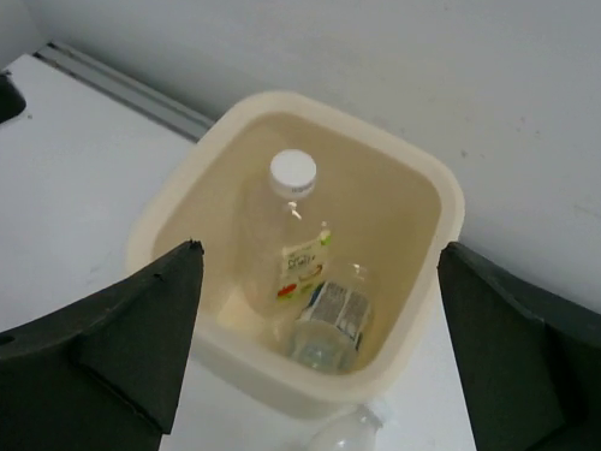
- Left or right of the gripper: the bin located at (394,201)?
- Right.
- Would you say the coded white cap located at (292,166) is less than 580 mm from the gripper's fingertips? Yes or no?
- Yes.
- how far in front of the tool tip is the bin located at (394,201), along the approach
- Approximately 173 mm.
